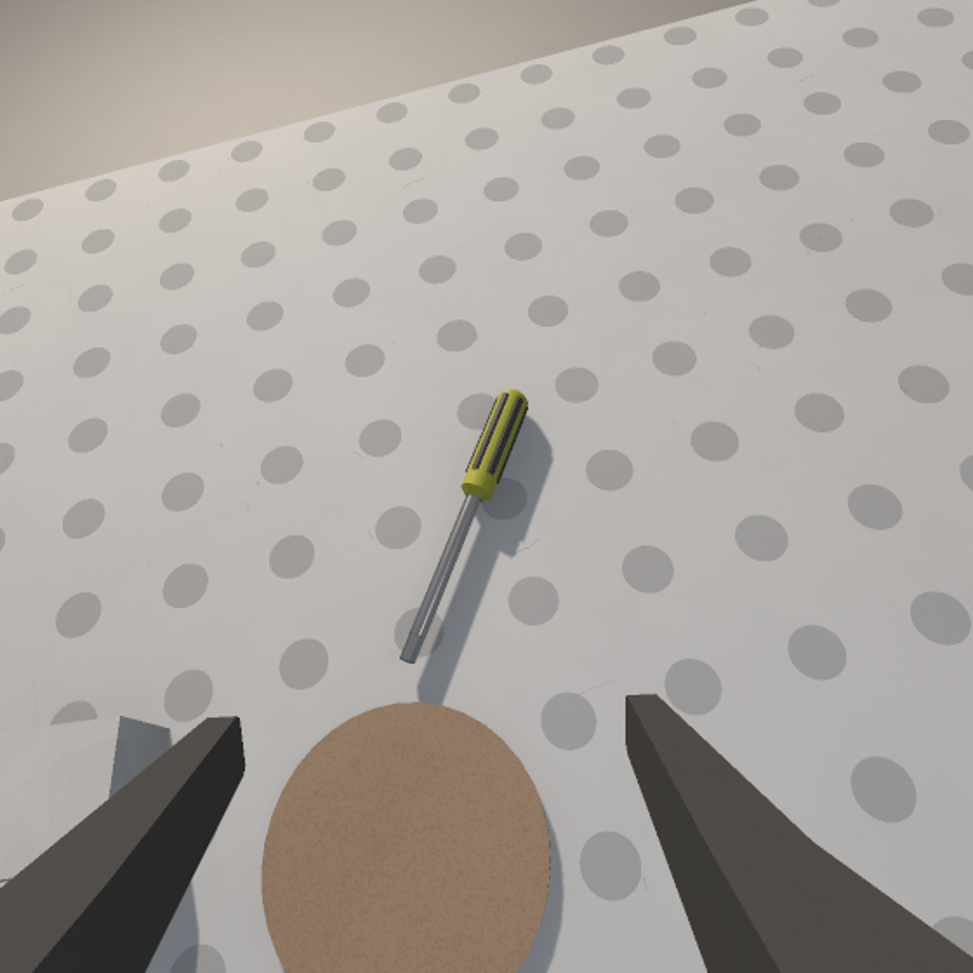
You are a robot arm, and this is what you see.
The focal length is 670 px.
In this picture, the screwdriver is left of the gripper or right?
right
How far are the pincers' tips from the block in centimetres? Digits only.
14.1
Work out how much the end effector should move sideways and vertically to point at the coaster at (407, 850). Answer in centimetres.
left: 1.3, then down: 7.1
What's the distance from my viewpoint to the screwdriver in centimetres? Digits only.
26.8
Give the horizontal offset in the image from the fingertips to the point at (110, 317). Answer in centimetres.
left: 18.1
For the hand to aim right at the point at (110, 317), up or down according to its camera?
up
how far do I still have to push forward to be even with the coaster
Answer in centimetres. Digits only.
5.0
